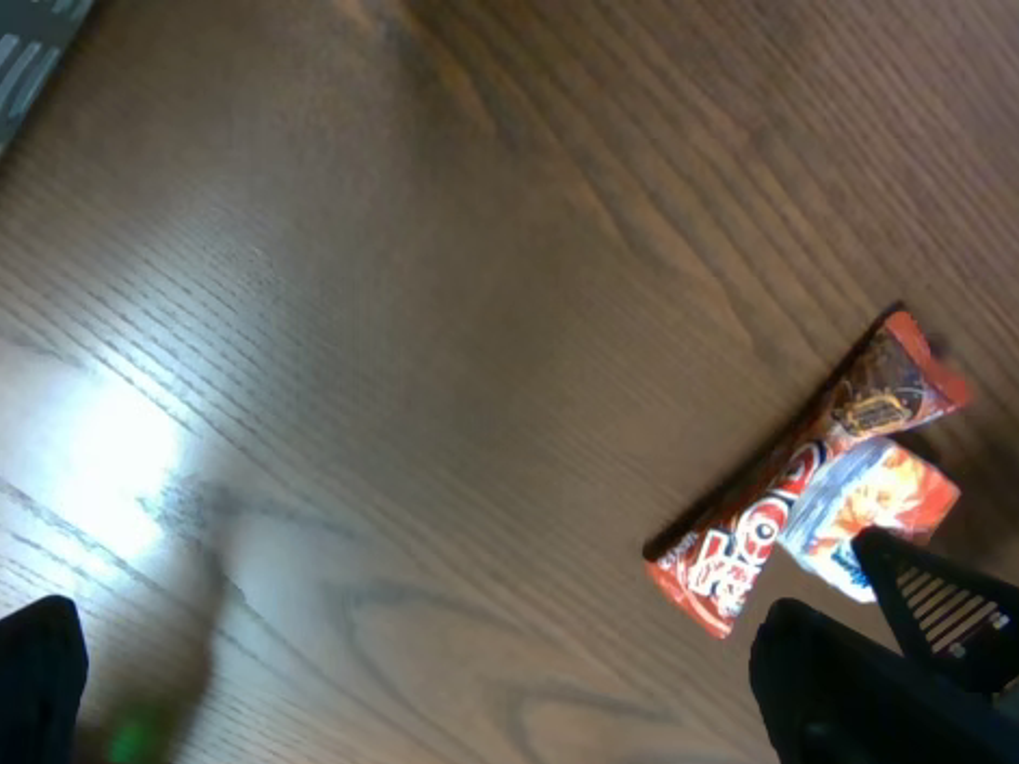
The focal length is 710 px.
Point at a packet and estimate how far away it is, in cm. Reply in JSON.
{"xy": [890, 390], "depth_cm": 32.4}
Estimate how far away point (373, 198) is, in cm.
29.3
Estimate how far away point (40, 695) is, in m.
0.086
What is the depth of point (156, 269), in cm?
29.0
